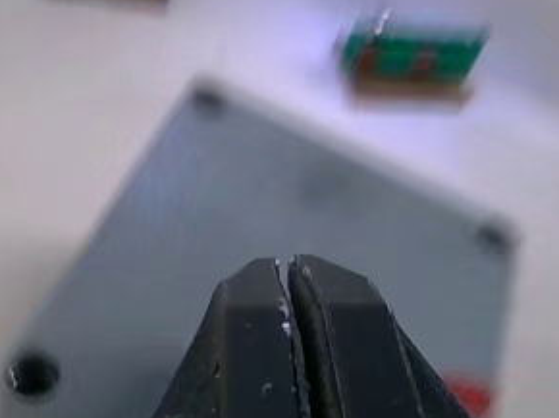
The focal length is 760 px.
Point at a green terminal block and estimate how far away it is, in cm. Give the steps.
Pixel: (390, 58)
Edge pixels: (340, 47), (469, 70)
Size in the image = √((469 − 340)² + (70 − 47)²) = 131 px
Actual size ≈ 4.6 cm
Depth = focal length × actual size / size in the image = 760 × 4.6 / 131 = 26.7 cm
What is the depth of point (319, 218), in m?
0.147
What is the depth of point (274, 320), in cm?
7.5
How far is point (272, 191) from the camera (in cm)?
14.8
